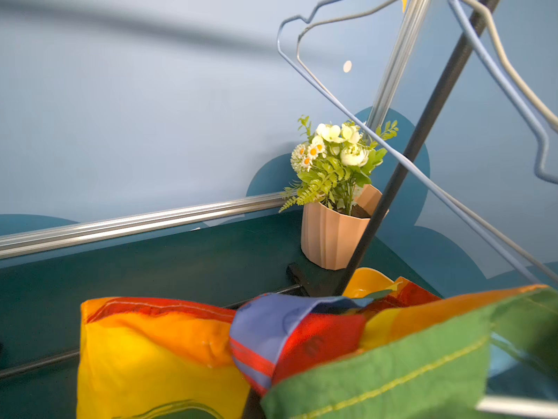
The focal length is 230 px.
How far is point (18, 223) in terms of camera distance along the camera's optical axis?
45.0cm

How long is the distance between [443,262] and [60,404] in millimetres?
830

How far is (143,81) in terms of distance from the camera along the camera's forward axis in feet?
1.405

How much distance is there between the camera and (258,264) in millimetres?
572

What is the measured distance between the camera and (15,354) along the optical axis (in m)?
0.340

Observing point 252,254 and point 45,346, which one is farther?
point 252,254

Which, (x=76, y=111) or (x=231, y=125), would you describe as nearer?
(x=76, y=111)

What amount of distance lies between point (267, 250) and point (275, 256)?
2.7 cm

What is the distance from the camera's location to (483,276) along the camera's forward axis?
0.564 metres

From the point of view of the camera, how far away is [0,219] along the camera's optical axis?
16.99 inches

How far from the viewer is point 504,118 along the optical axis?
19.85 inches

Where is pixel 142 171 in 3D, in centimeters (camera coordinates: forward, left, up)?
(51.7, 30.3, 7.6)

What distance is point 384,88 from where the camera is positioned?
2.272ft

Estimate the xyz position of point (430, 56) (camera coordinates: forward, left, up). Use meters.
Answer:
(0.608, -0.368, 0.347)

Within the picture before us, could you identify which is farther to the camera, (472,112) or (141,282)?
(472,112)

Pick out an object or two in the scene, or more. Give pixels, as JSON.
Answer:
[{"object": "jacket", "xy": [377, 362]}]

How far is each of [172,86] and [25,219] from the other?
1.259ft

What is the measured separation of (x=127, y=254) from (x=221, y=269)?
0.212 m
